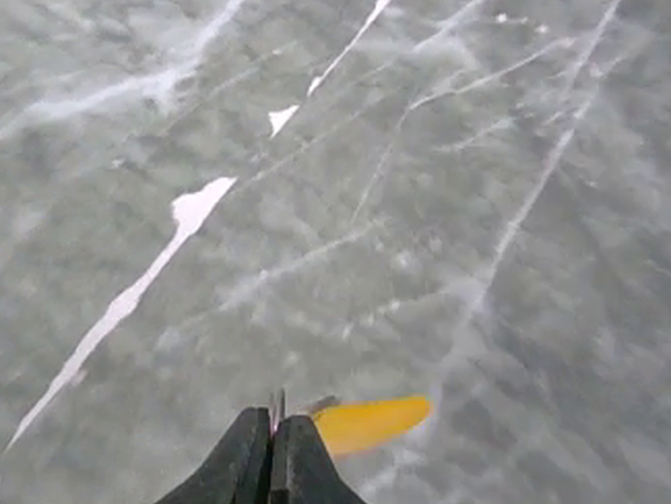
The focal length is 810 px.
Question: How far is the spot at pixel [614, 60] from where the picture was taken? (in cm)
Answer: 26.4 cm

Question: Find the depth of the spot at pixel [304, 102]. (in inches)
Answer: 9.8 in

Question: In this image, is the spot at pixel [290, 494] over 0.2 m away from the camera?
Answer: No

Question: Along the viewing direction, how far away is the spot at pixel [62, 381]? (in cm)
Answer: 23.2 cm

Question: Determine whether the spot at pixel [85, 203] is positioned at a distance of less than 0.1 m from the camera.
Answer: No

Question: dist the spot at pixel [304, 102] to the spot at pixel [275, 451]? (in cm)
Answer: 15.0 cm

